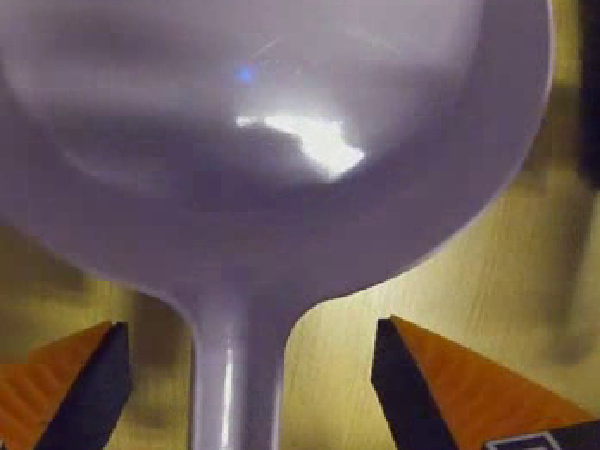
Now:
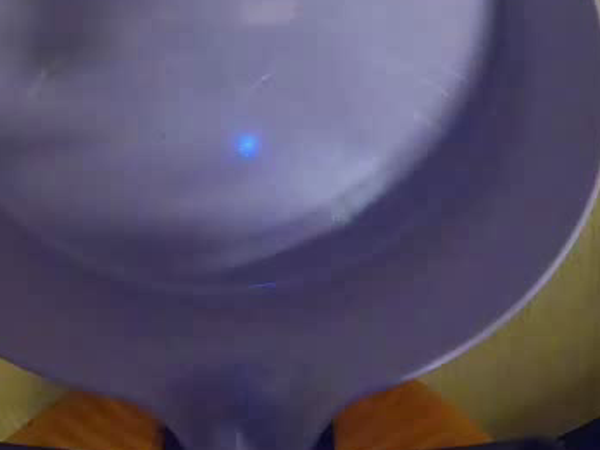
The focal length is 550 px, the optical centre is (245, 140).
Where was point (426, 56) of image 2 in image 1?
[364, 18]
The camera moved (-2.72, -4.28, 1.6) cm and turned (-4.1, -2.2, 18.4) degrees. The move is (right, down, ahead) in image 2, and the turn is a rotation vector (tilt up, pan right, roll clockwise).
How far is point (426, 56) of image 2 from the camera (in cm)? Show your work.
In image 1: (364, 18)
Lens distortion: too large to triangulate
Depth by eye: about 16.1 cm
